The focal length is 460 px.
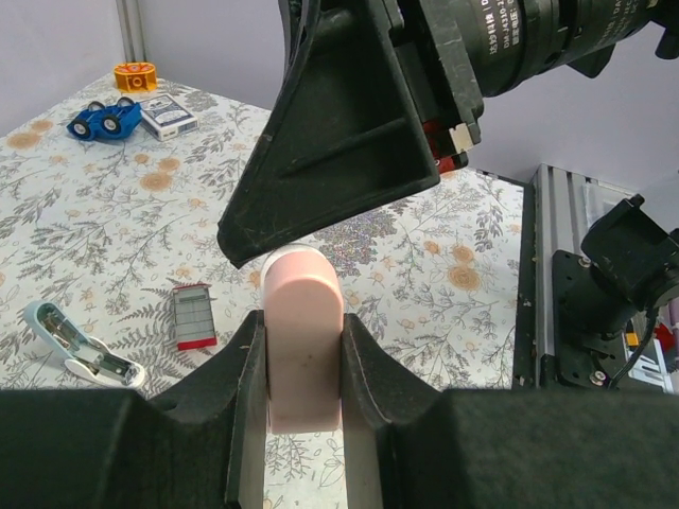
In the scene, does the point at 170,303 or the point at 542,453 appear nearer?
the point at 542,453

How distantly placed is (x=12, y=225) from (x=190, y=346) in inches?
10.59

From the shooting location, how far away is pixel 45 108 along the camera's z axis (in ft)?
2.18

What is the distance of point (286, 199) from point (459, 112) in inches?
2.59

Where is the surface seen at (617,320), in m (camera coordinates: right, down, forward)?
(0.286, 0.068, 0.480)

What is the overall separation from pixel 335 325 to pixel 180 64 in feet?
2.72

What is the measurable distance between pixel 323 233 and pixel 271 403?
434mm

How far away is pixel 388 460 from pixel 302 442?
35.3 cm

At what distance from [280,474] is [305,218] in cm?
27.4

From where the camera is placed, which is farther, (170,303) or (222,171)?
(222,171)

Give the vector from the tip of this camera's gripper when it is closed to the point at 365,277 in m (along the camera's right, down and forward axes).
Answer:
(0.039, 0.006, 0.375)

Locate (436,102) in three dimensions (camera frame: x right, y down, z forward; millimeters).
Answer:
(34, -54, 164)

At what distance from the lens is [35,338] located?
403 mm

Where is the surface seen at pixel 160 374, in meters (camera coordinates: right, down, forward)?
(-0.161, 0.108, 0.399)

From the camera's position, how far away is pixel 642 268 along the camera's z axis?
41.8 centimetres

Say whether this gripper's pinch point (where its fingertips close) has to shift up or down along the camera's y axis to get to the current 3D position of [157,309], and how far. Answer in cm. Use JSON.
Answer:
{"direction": "down", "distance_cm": 3.4}

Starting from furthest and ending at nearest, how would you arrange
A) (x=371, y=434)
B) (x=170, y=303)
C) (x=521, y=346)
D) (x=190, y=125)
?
1. (x=190, y=125)
2. (x=521, y=346)
3. (x=170, y=303)
4. (x=371, y=434)

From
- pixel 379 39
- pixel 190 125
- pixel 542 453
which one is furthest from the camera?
pixel 190 125

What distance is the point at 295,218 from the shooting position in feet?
0.53

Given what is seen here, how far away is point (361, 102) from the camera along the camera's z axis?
0.527 feet

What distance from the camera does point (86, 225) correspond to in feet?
1.67

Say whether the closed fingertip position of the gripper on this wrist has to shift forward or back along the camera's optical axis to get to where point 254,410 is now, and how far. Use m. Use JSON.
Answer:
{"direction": "back", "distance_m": 0.063}

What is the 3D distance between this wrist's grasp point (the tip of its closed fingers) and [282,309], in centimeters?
2.8

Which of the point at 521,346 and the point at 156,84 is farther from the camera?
the point at 156,84

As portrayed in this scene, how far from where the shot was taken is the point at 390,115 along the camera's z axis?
0.16 meters

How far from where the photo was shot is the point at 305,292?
12.1 centimetres

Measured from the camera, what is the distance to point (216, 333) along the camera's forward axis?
0.44 metres
